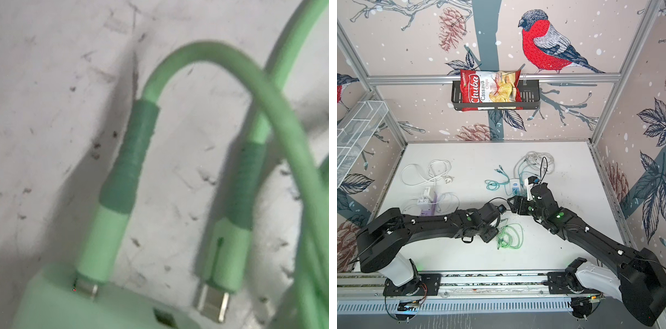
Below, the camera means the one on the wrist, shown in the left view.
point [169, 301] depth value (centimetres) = 10
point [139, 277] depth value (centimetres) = 10
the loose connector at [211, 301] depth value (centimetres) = 10
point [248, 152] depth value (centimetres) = 10
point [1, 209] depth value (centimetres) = 10
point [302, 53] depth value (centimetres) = 11
